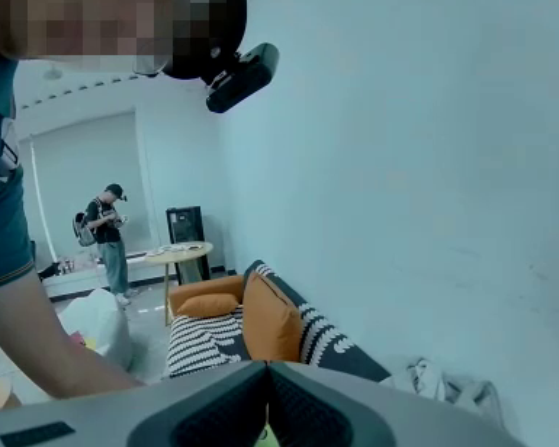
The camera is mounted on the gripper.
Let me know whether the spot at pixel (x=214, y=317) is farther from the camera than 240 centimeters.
No
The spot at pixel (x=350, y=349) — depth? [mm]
544 millimeters
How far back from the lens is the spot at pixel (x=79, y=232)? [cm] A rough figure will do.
207 centimeters
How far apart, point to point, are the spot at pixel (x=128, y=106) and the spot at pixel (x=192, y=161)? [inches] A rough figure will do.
47 inches
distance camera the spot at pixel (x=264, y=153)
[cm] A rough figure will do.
118 centimeters
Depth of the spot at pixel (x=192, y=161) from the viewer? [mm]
2851 millimeters
